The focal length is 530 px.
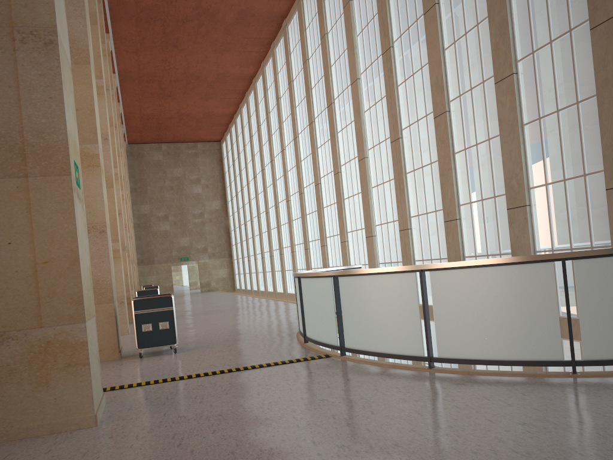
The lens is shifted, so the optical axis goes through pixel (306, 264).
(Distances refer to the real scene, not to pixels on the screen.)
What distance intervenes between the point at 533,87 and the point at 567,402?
9.83 meters

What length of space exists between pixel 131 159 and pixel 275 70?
28.7 m

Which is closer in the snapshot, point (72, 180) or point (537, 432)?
point (537, 432)

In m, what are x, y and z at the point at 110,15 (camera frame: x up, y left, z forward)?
(14.32, 11.26, 30.43)

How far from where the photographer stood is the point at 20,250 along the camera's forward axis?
7.21 m

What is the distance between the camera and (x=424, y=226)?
1938 centimetres

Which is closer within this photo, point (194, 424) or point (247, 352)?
point (194, 424)

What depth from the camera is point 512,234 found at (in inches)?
574

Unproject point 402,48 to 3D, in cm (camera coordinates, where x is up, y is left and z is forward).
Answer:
(804, -357, 1967)

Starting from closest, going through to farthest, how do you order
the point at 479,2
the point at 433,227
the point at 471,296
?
1. the point at 471,296
2. the point at 479,2
3. the point at 433,227

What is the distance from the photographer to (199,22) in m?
32.3

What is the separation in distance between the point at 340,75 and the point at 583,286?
809 inches

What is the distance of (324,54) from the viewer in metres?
27.1

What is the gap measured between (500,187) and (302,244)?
66.1 ft

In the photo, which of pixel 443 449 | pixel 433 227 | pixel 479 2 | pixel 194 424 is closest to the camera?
pixel 443 449

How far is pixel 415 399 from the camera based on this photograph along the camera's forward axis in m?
7.14

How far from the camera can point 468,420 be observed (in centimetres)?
606

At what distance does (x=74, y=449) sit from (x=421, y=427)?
164 inches

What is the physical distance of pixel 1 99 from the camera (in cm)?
720

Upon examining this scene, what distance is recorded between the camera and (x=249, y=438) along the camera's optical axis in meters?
6.19

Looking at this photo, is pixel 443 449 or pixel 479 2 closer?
pixel 443 449

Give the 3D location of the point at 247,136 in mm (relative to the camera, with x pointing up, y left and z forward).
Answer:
(11558, 5332, 47900)

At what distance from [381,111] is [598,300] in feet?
52.5
